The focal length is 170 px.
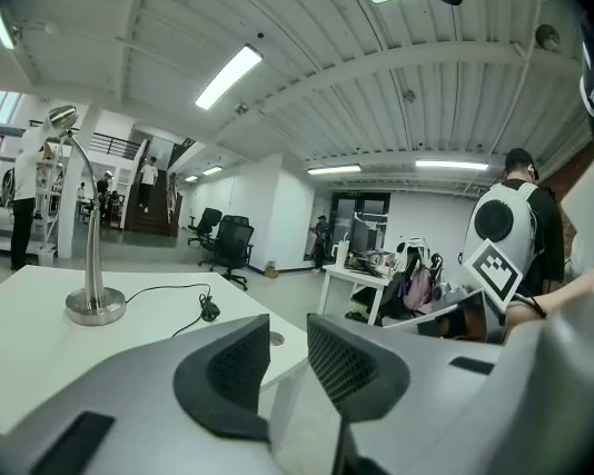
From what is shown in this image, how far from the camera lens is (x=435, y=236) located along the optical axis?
3.576 m

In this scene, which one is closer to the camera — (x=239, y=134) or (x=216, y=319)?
(x=216, y=319)

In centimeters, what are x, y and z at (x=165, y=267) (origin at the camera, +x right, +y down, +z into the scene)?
(-230.5, 54.1, 244.8)

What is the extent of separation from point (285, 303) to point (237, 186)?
3392 millimetres

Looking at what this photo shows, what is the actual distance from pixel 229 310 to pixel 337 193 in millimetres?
5188

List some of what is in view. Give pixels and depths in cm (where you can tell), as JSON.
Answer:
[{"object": "lamp", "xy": [92, 243]}, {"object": "inline switch", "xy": [209, 307], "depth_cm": 38.9}]

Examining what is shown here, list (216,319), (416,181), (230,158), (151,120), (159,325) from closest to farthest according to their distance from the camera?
(159,325) < (216,319) < (151,120) < (416,181) < (230,158)

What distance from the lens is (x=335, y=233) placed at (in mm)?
5161

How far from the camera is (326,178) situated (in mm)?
4433

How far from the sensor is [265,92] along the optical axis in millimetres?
1854

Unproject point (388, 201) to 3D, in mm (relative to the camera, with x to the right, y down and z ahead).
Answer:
(2564, -982, 4351)

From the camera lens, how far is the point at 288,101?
1.785 m

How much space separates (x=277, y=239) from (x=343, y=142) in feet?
7.900

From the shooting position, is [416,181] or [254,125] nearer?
[254,125]

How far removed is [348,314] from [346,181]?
11.487ft

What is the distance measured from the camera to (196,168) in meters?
4.983

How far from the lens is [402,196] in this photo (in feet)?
13.601

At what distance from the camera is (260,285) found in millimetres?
2914
